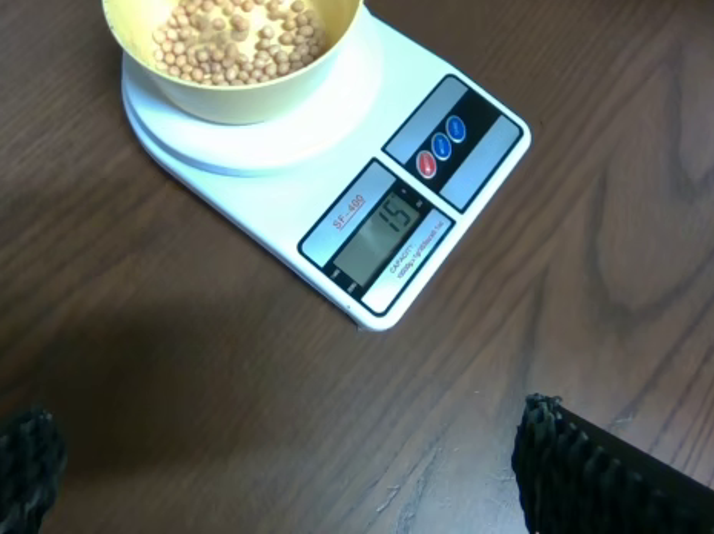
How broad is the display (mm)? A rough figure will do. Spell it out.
Nineteen millimetres.
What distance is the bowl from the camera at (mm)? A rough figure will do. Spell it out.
Two hundred seventeen millimetres.
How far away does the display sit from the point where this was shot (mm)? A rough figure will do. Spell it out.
Two hundred fifty-six millimetres.
